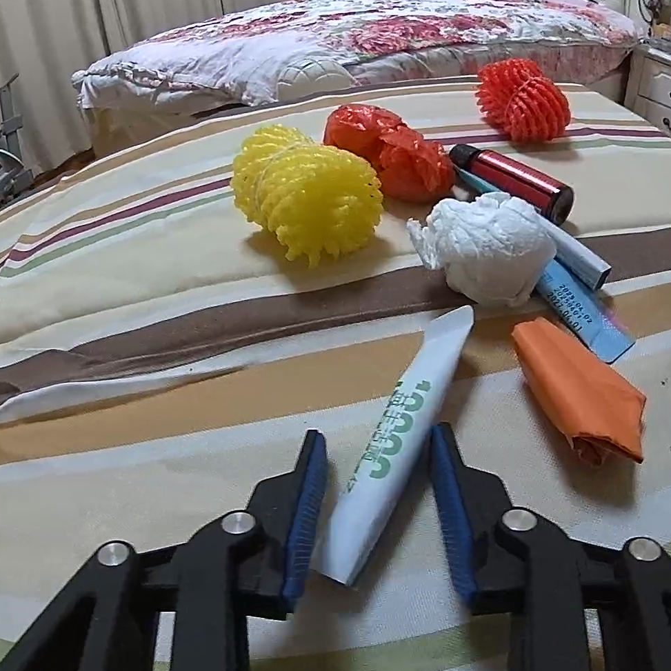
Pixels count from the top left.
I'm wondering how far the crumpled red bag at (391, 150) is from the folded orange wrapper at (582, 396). 14.1 cm
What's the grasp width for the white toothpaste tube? 1.4 cm
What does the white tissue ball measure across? 4.6 cm
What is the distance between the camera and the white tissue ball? 13.7 cm
